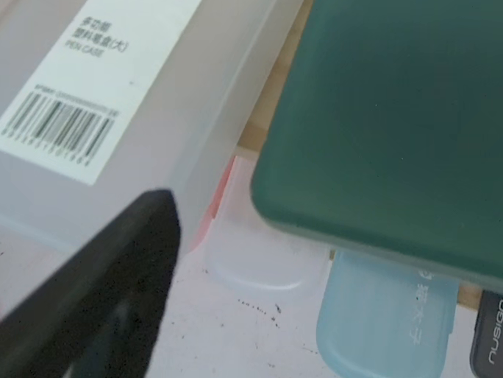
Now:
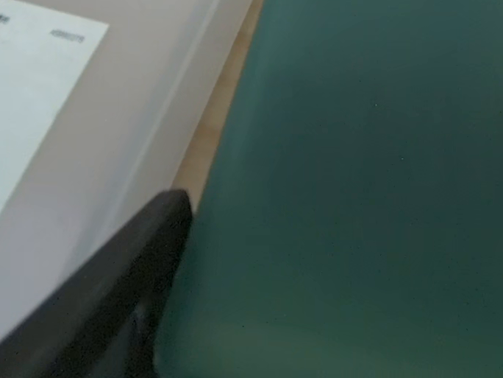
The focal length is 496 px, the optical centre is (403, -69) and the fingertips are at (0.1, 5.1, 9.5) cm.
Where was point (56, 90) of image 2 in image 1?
[180, 18]
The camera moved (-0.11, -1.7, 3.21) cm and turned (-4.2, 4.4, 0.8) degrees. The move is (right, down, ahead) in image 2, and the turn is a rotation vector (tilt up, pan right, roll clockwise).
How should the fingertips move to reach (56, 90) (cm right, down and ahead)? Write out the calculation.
Match in image 1: (180, 18)
Lens distortion: small
Corrected for the turn = (180, 18) rotated by (4.2, -4.4, -0.8) degrees = (136, -13)
Parallax in y = -13 - 90 = -103 px
Pixels from centre = -13 - (-69) = 56 px
Depth = (focal length · move down - pixels from centre · move ahead) / parallax = (496 · (-1.7) - 56 · 3.21) / (-103) = (-843.2 - 179.76) / (-103) = -1022.96 / (-103) = 9.9 cm
Right of the camera ≈ -7.0 cm
Down from the camera ≈ 3.0 cm
From the fingertips = (right, down, depth) - fingertips = (-7.0, 3.0, 9.9) - (0.1, 5.1, 9.5) = (-7.1, -2.1, 0.4) cm
Between the fingers? no
